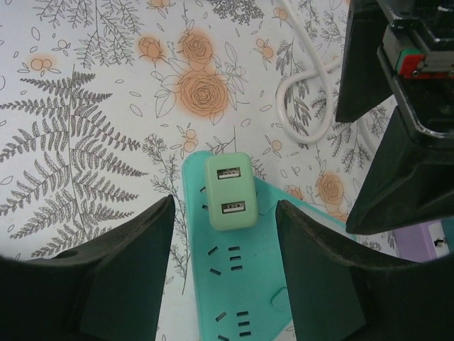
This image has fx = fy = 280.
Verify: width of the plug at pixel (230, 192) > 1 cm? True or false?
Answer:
True
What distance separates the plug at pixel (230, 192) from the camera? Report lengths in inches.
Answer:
Approximately 5.8 in
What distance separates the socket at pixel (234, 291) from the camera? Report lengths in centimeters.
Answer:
Approximately 18.1 cm
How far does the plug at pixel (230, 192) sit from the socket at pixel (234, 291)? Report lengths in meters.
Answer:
Approximately 0.075 m
